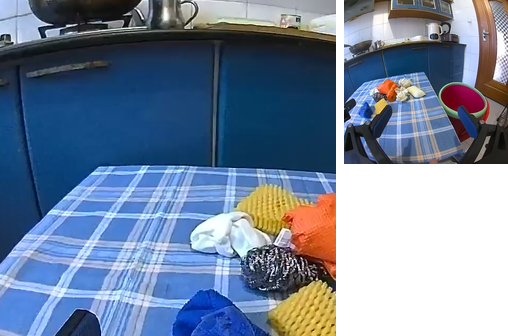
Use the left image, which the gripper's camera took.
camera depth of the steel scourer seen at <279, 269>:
24.5 cm.
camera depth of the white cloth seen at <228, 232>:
31.2 cm.
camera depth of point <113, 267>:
31.5 cm.
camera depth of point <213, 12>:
104.4 cm.
